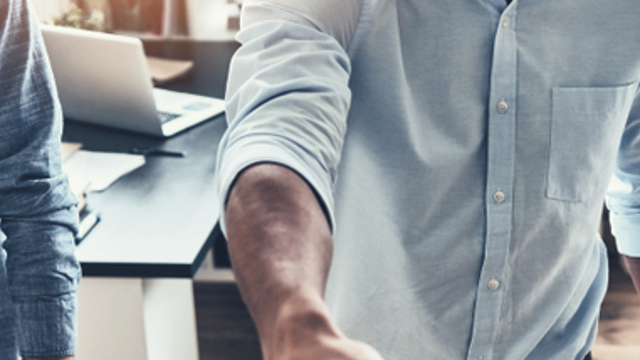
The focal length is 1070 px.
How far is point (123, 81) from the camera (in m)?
2.299
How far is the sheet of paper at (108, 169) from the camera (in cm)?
213.4
